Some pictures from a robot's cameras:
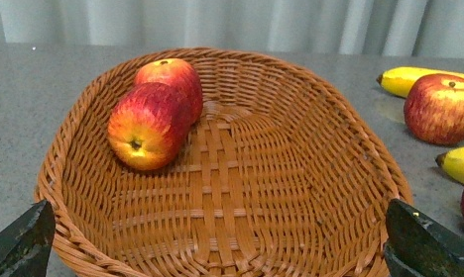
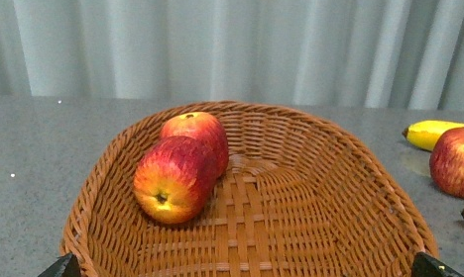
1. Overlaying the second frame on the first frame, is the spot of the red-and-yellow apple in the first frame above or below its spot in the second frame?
above
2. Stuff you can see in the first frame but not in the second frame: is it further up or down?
down
